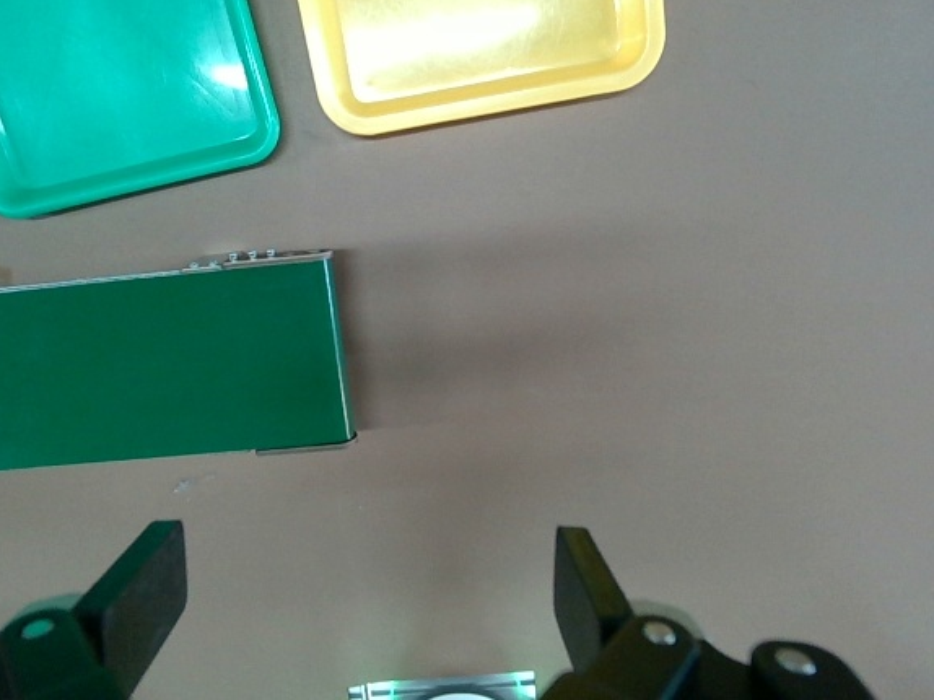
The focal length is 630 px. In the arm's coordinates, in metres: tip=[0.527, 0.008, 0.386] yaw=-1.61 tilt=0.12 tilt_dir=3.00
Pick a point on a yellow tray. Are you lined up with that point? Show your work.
Yellow tray: at (440, 20)
Going straight down, the gripper lands at: (405, 275)
Offset right in the picture ≈ 0.029 m
Offset up in the picture ≈ 0.203 m
Picture right, in the arm's axes = (cos(yaw), sin(yaw)) = (cos(-1.61), sin(-1.61)) = (-0.039, -0.999)
Picture up, in the arm's axes = (-sin(yaw), cos(yaw)) = (0.999, -0.039)
Move = offset right · picture right + offset up · picture up = 0.029 · (-0.039, -0.999) + 0.203 · (0.999, -0.039) = (0.202, -0.037) m
New position = tip + move = (0.527, 0.008) + (0.202, -0.037) = (0.729, -0.029) m
Distance to move = √(0.202² + (-0.037)²) = 0.205 m
Lined up (within 0.02 m)? 0.205 ≥ 0.02, so no
